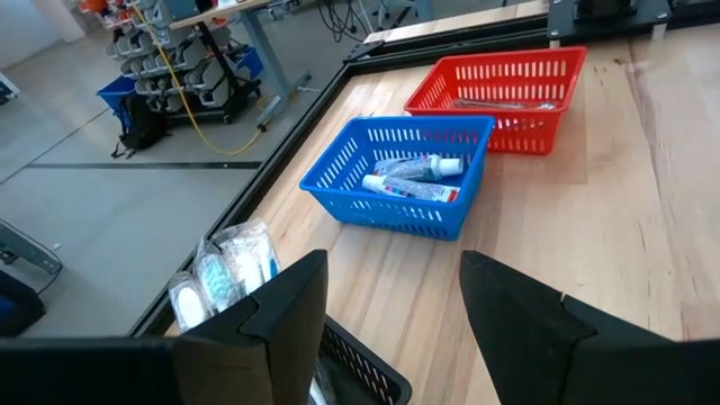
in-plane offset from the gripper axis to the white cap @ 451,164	0.07m to the right; 0.03m down
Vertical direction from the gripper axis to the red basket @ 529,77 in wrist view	Up
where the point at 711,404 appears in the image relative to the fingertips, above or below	Below
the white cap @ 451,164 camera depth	0.35m
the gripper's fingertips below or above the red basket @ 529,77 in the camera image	Below
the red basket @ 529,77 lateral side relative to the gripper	Right
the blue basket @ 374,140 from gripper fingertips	0.30m
